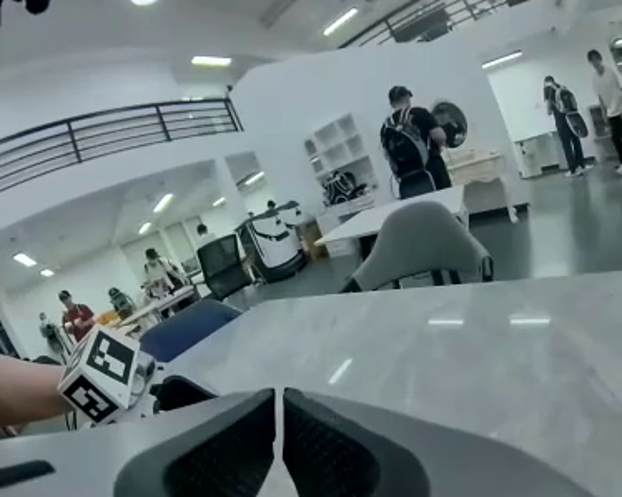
Give an estimate of the distance between the point at (305, 280) and the point at (489, 127). (Unit: m) Tell me briefly. Answer: Estimated: 2.96 m.
Which of the point at (230, 158) and the point at (489, 127) is at the greater distance from the camera? Answer in a sentence. Answer: The farther one is the point at (230, 158).
Distance from the point at (74, 147) to the point at (88, 183)? (Unit: m) Tell me briefly. Answer: roughly 0.68 m
Are the camera and the point at (88, 183) less than 2 m apart? Answer: Nope
Work out how far the point at (230, 158) is from the point at (108, 180). (Unit: m) Answer in a sentence. Answer: My estimate is 2.30 m.
Give me the depth of the point at (74, 147). (Unit: m) Tell me briefly. Answer: 2.57 m.
The point at (108, 180) — depth? (Unit: m) Answer in a sentence. Answer: I'd say 2.84 m.
